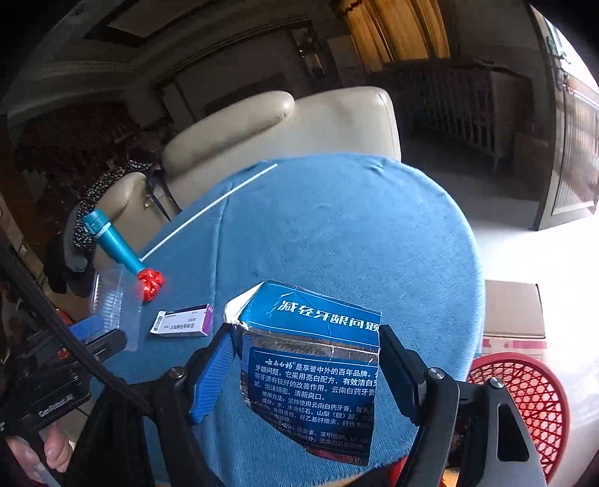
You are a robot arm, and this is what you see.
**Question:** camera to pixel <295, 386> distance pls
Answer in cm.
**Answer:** 9.4

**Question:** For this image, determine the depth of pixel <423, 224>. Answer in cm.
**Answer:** 30.6

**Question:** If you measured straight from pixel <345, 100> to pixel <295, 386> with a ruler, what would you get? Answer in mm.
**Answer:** 834

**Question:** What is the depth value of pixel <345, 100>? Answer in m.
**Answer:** 0.637

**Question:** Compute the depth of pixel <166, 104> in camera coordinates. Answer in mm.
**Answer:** 3094

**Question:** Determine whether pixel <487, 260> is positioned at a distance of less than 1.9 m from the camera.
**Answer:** yes

